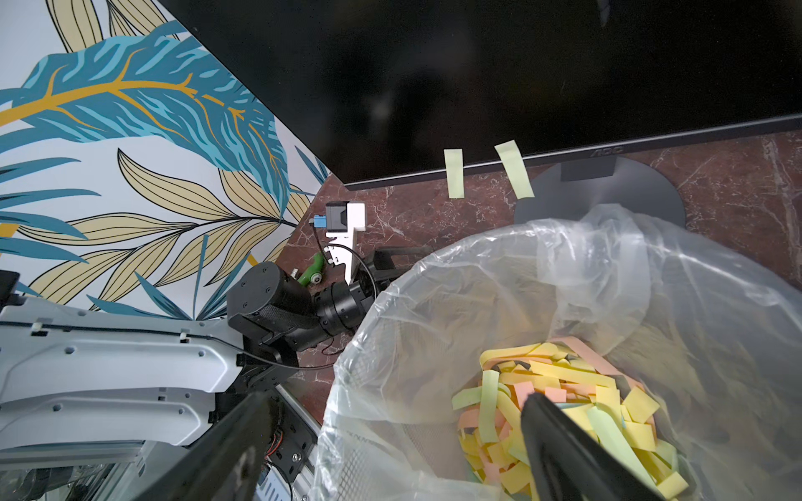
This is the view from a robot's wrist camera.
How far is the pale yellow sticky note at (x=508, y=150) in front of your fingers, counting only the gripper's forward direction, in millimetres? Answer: 234 millimetres
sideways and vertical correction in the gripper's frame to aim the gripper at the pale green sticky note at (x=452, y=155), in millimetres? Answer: right by 61 millimetres, up by 33 millimetres
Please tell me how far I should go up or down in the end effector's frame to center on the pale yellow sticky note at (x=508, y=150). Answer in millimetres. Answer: up by 41 millimetres
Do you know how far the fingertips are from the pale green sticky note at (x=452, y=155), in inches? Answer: 10.4 inches
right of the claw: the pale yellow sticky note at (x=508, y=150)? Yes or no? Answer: yes
